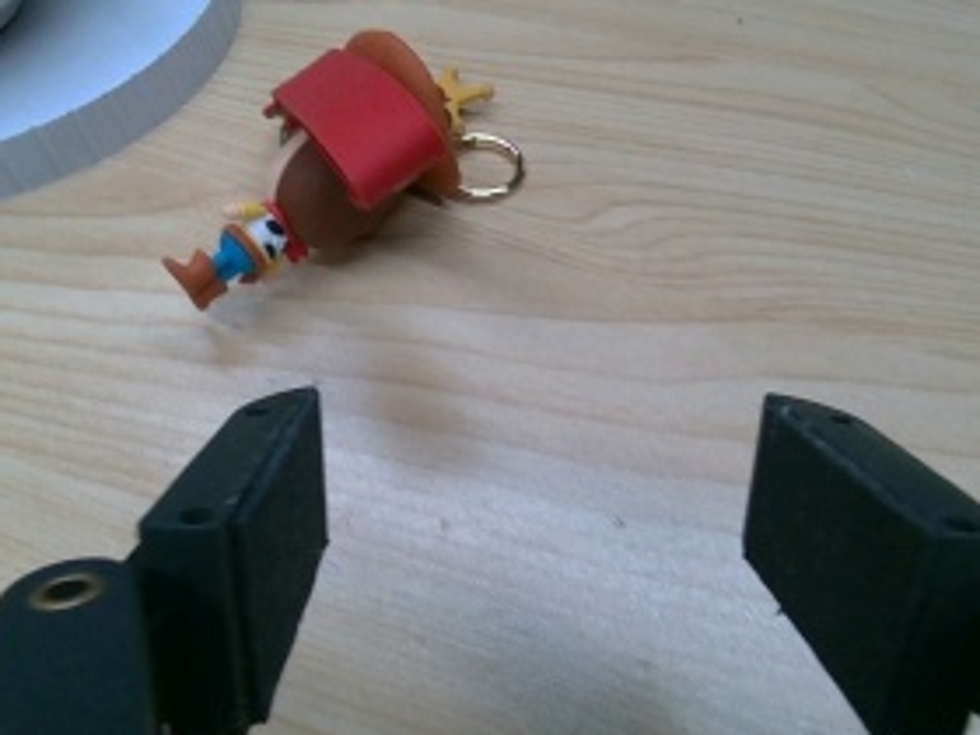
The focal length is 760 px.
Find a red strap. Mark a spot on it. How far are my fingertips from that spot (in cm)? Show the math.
Where the fingertips would meet: at (534, 478), depth ≈ 11.2 cm
Red strap: at (369, 127), depth ≈ 13.8 cm
Forward = object depth - fingertip depth = 13.8 - 11.2 = 2.6 cm
Right of the fingertips ≈ -2.8 cm
Down from the fingertips ≈ -6.2 cm
Total distance = √(forward² + right² + down²) = √(2.6² + (-2.8)² + (-6.2)²) = 7.3 cm
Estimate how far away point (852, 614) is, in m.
0.081
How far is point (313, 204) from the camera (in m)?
0.162
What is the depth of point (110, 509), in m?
0.148
